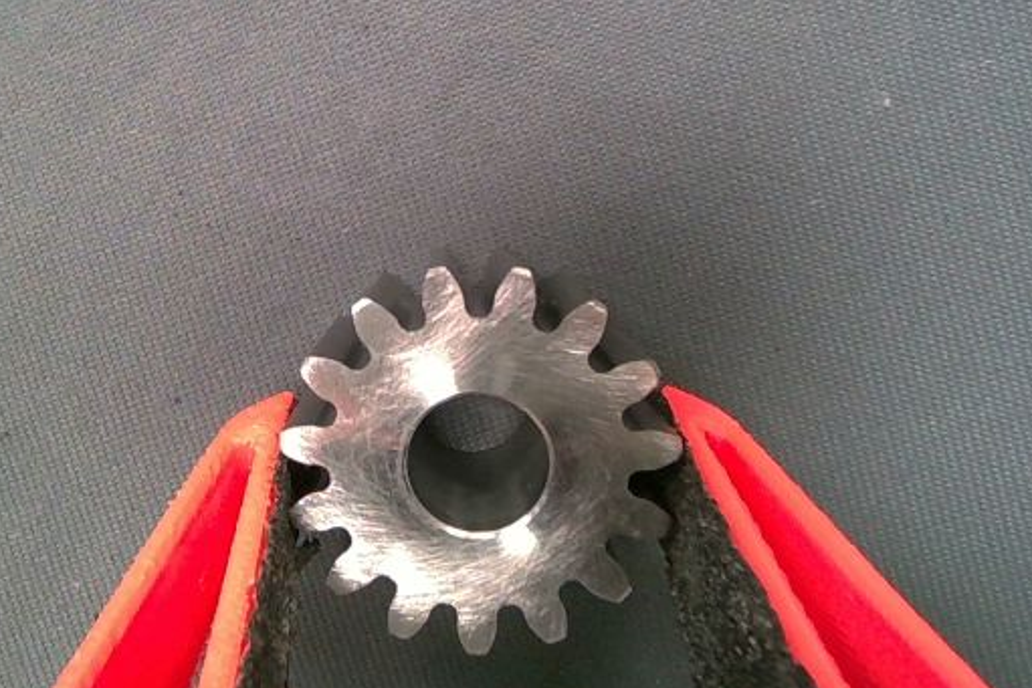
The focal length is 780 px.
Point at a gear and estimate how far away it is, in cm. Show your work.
Location: (481, 531)
Endpoints: (451, 276), (509, 604)
Size in pixels = sqrt((509 - 451)^2 + (604 - 276)^2) = 333 px
Physical size: about 3.4 cm
Depth = focal length * physical size / size in pixels = 780 * 3.4 / 333 = 8.0 cm
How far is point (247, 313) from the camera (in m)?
0.11
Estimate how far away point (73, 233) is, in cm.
10.8
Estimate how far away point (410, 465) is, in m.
0.08
